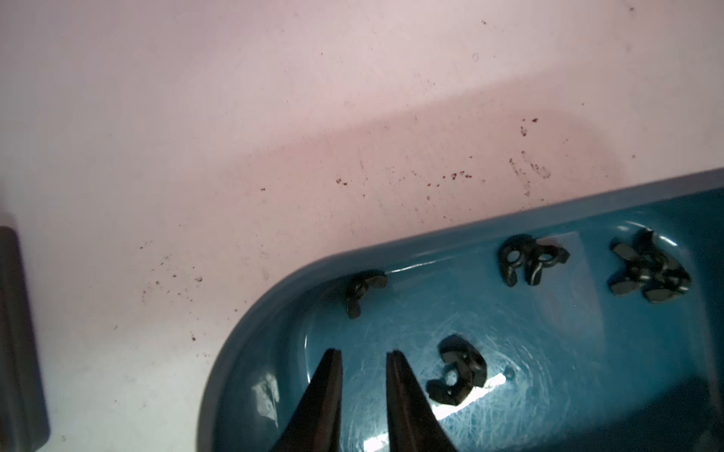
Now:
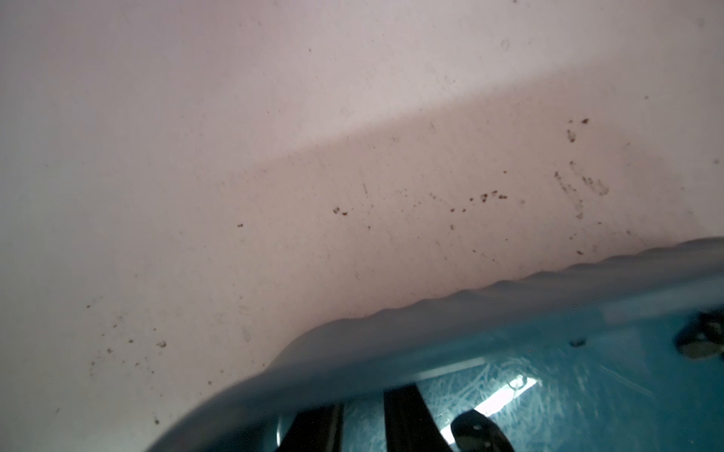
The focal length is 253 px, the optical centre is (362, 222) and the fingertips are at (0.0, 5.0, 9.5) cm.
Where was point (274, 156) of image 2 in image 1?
[291, 136]
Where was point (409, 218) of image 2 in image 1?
[395, 189]
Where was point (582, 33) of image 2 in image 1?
[537, 50]
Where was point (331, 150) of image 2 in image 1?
[336, 134]
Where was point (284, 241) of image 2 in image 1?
[297, 203]
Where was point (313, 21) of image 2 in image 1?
[325, 31]
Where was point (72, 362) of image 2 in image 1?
[128, 291]
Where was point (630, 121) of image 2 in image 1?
[570, 121]
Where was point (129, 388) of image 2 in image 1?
[172, 312]
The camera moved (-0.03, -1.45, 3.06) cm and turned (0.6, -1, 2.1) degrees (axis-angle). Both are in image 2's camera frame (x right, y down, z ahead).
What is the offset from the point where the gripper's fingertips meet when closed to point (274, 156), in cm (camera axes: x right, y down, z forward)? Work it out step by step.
In image 1: (291, 136)
Lens distortion: small
With the camera's turn undone = (291, 136) rotated by (-0.6, 1, -2.1) degrees = (293, 142)
Shift in x = 293 - 274 = 19 px
Pixels from centre = 293 - 362 = -69 px
Depth = (focal length * move right - pixels from centre * move ahead) / shift = (253 * (-0.03) - (-69) * 3.06) / 19 = (-7.59 - (-211.14)) / 19 = 203.55 / 19 = 10.7 cm
Right of the camera ~ -3.7 cm
Down from the camera ~ -2.6 cm
Offset = (right, down, depth) - fingertips = (-3.7, -2.6, 10.7) - (0.0, 5.0, 9.5) = (-3.7, -7.6, 1.2) cm
Between the fingers? no
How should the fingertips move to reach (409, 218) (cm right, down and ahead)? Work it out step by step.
In image 1: (395, 189)
Lens distortion: small, but non-square pixels can throw off triangulation
Depth by eye ~ 10.8 cm
Right of the camera = (x - centre x) * depth / focal length = (409 - 362) * 10.8 / 253 = 2.0 cm
Down from the camera = (y - centre y) * depth / focal length = (218 - 222) * 10.8 / 253 = -0.2 cm
Offset = (right, down, depth) - fingertips = (2.0, -0.2, 10.8) - (0.0, 5.0, 9.5) = (2.0, -5.2, 1.3) cm
Between the fingers? no
